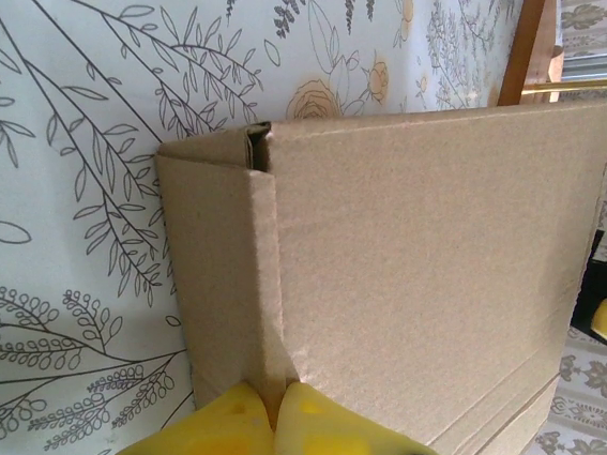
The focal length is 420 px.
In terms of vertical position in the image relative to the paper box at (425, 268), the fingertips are further down.
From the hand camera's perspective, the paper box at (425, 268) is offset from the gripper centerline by 1.9 cm up.
